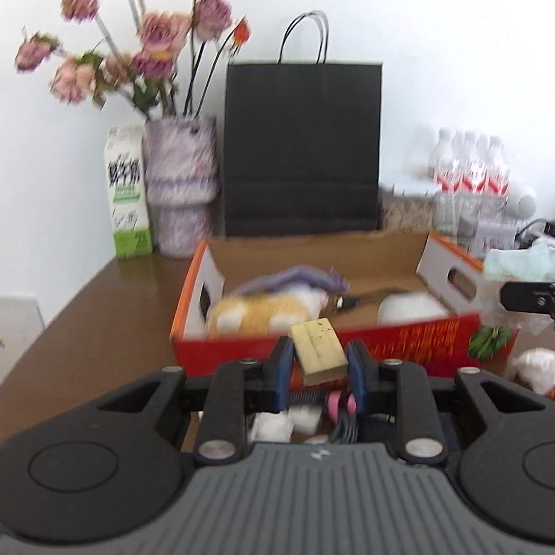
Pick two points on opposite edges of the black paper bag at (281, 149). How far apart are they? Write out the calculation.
Physical size ≈ 24.7 cm
Edges: (224, 149), (379, 149)
Size in pixels = 379 − 224 = 155 px
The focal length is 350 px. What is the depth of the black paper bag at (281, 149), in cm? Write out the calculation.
Depth = focal length × physical size / size in pixels = 350 × 24.7 / 155 = 55.8 cm
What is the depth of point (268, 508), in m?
0.044
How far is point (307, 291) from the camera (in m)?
0.376
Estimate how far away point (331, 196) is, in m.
0.571
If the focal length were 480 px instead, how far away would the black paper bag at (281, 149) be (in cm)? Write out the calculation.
Depth = focal length × physical size / size in pixels = 480 × 24.7 / 155 = 76.5 cm
